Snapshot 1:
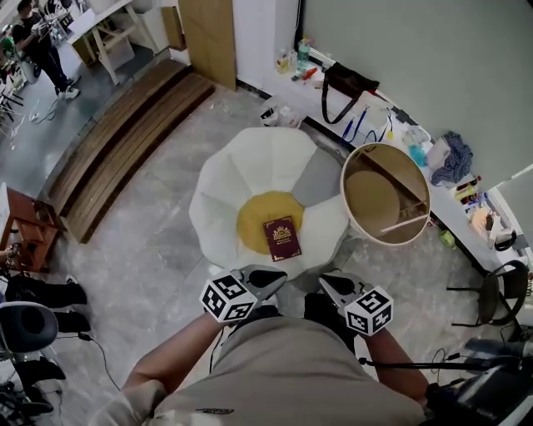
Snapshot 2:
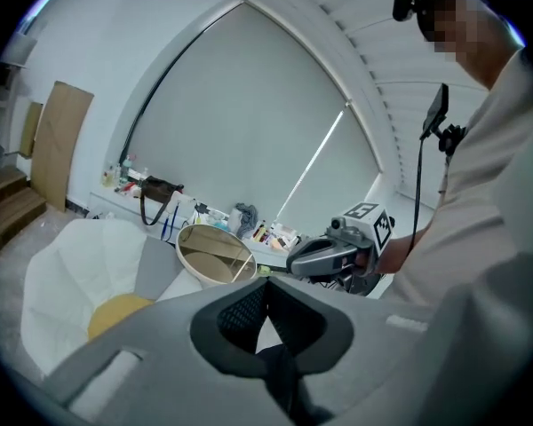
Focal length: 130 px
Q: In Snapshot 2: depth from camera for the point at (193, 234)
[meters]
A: 1.16 metres
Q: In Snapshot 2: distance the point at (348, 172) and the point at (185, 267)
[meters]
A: 2.44 metres
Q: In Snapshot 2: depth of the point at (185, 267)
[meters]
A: 0.68 metres
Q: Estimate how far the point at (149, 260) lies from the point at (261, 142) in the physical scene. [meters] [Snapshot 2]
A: 1.33 metres
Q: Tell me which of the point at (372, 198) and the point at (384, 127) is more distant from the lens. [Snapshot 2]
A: The point at (372, 198)
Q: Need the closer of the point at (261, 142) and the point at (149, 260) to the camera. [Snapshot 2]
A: The point at (149, 260)
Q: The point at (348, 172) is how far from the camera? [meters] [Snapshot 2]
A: 1.96 metres
